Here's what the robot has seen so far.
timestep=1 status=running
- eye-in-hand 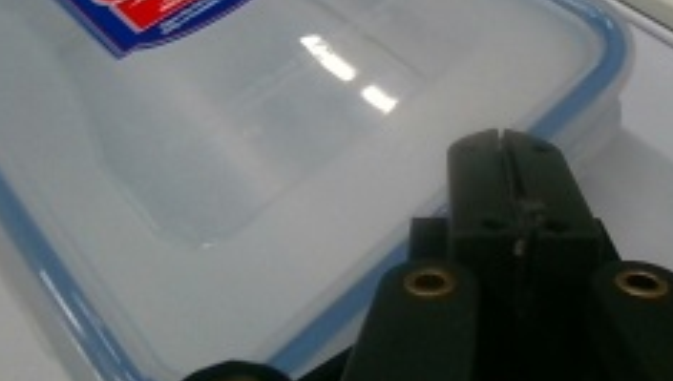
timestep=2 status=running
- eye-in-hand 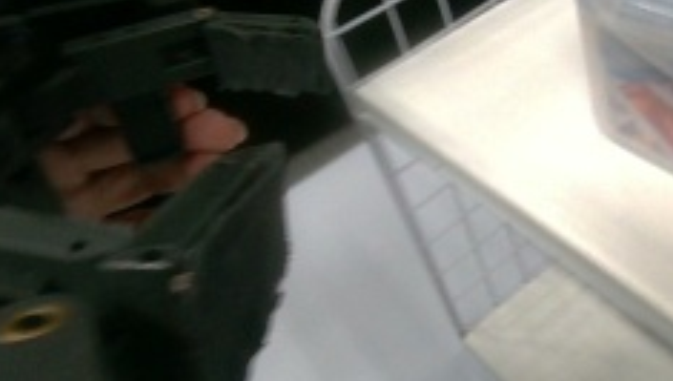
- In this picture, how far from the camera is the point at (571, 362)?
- 0.335 m
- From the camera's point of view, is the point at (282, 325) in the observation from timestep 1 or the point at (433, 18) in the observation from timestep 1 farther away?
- the point at (433, 18) in the observation from timestep 1
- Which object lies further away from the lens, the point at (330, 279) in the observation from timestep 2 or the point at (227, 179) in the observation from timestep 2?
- the point at (330, 279) in the observation from timestep 2
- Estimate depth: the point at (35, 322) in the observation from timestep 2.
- 0.071 m
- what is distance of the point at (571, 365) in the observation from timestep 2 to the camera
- 0.334 m
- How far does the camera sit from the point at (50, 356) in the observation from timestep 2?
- 0.064 m
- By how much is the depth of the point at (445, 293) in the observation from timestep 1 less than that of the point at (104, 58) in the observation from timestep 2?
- 0.126 m
